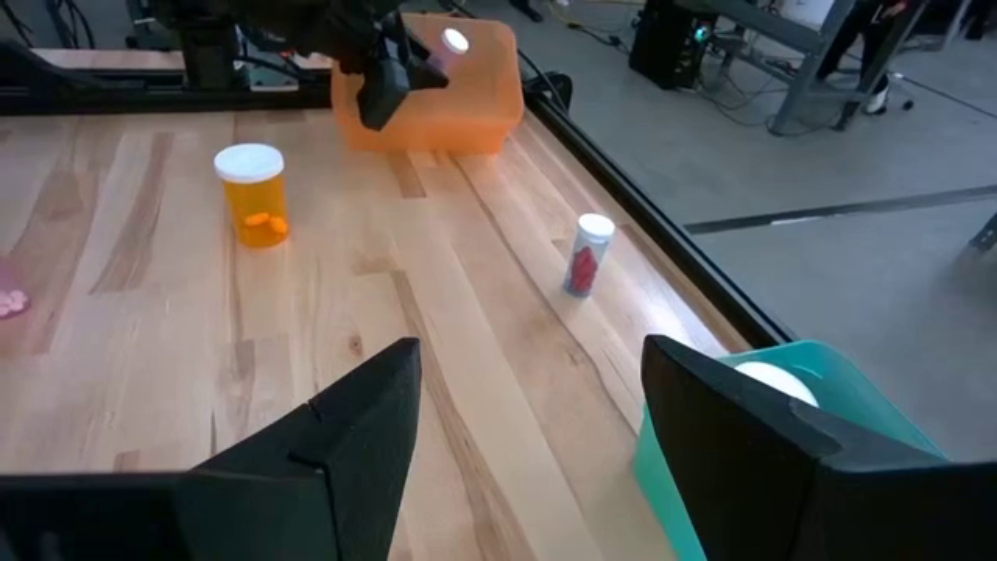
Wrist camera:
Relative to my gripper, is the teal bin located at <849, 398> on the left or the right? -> right
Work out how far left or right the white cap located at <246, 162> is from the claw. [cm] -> left 18.6
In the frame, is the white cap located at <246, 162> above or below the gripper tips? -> above
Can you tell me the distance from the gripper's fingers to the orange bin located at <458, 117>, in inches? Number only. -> 16.9
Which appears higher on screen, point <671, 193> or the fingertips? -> point <671, 193>
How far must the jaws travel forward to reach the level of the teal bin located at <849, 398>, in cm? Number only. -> 13.8
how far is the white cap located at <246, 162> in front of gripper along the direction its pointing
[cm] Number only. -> 26.4
